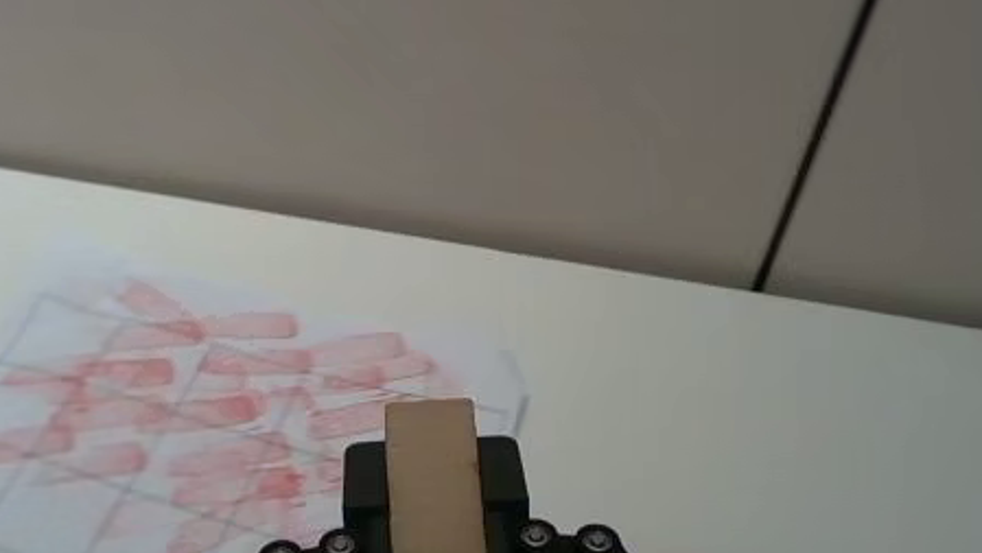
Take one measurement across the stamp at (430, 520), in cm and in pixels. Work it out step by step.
True span ≈ 1.6 cm
Edge pixels: (389, 523), (481, 518)
Span in pixels = √((481 - 389)² + (523 - 518)²) = 92 px
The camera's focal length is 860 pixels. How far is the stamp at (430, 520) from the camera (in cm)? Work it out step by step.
Distance from the camera = focal length · true span / span in pixels = 860 · 1.6 / 92 = 15.0 cm
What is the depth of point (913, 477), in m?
0.30
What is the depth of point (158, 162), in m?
0.40
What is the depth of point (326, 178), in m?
0.38
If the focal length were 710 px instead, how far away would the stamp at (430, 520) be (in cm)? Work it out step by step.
Distance from the camera = focal length · true span / span in pixels = 710 · 1.6 / 92 = 12.3 cm
